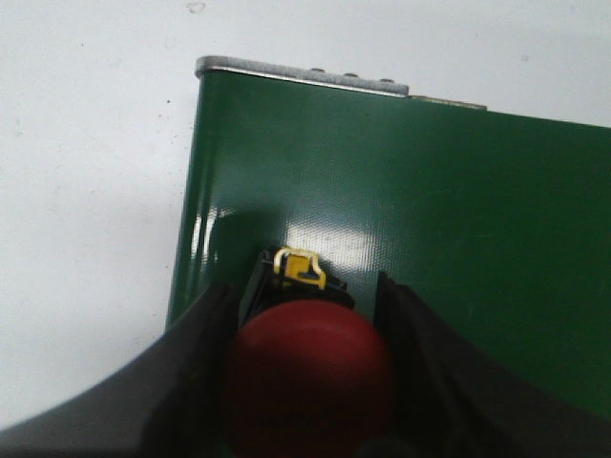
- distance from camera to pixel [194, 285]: 16.9 centimetres
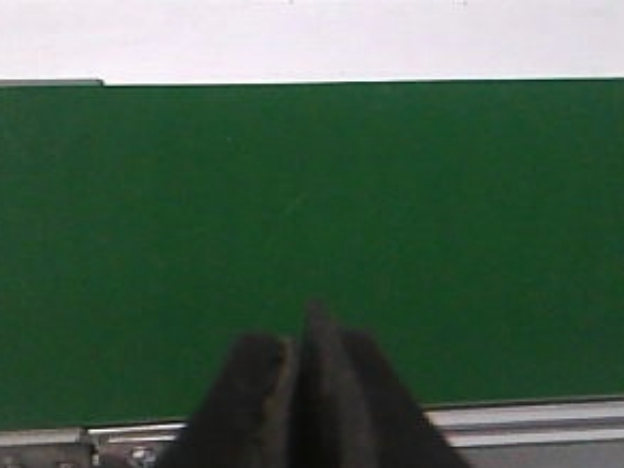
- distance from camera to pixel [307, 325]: 32.4 centimetres
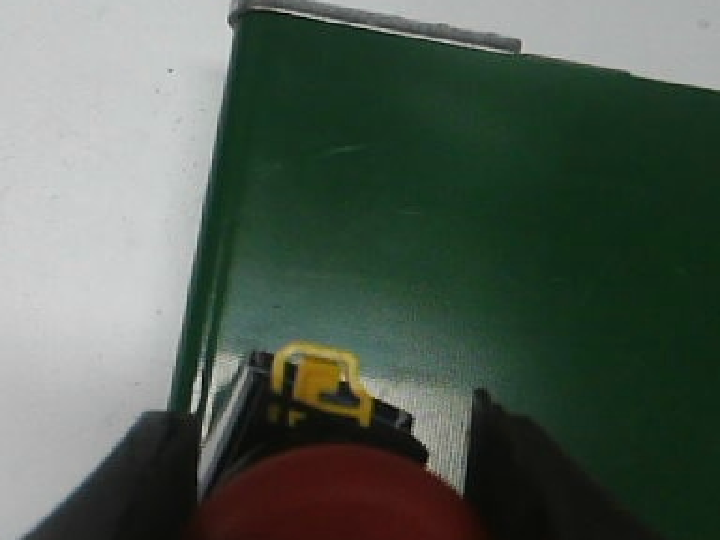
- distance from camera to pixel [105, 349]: 29.8 centimetres
